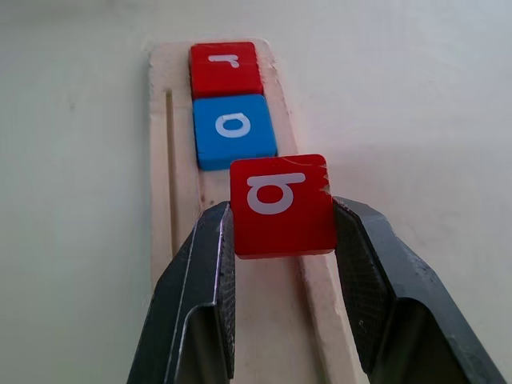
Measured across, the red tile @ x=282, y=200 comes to 3 centimeters.
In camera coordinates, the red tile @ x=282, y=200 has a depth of 9 centimeters.
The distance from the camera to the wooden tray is 10 centimeters.
